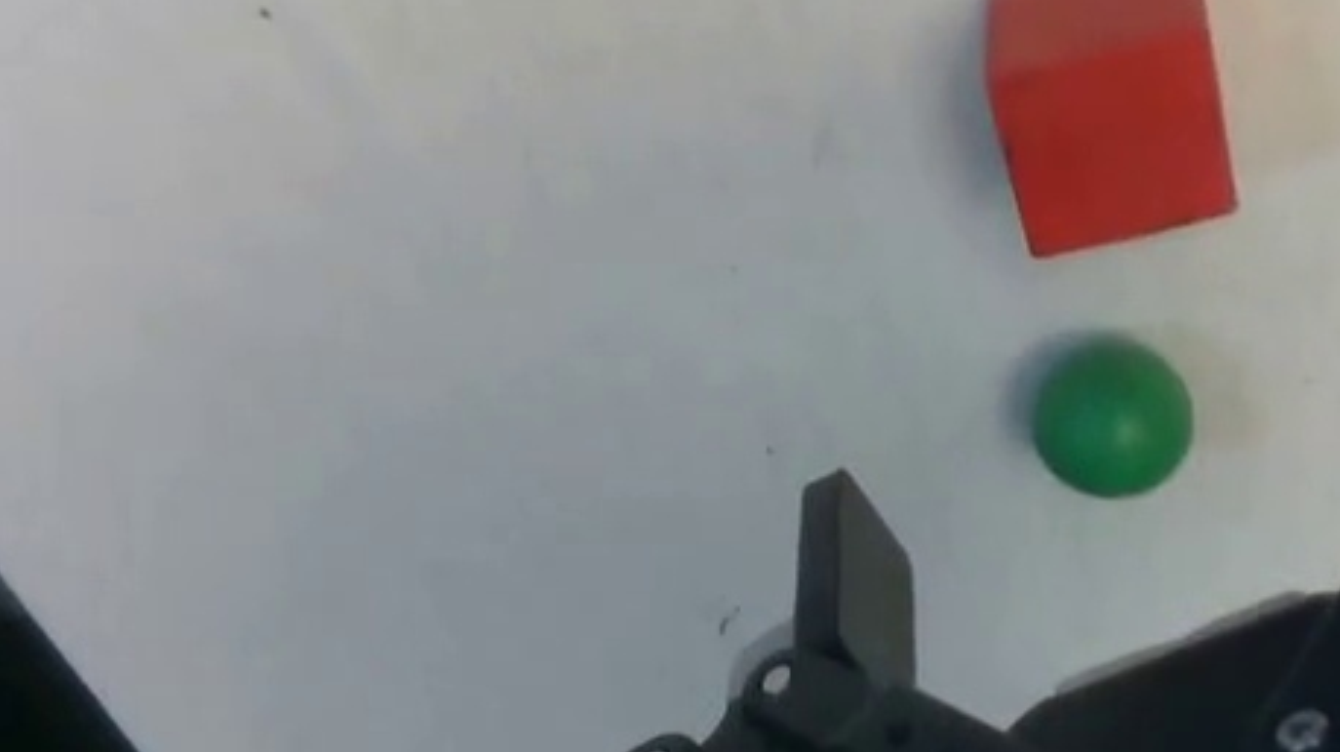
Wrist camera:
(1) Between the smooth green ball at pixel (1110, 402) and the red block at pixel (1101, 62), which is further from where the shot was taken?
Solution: The smooth green ball
